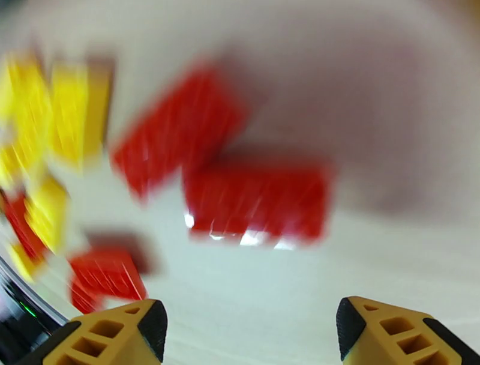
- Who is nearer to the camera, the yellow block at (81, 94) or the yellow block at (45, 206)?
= yellow block at (81, 94)
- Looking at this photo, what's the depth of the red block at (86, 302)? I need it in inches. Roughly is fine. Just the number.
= 6
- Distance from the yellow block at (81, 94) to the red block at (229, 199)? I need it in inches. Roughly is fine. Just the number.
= 4
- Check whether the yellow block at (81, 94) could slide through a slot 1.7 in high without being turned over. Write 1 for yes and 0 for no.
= 1
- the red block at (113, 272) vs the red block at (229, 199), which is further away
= red block at (113, 272)
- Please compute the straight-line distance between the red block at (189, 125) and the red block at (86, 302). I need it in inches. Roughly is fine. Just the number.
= 7
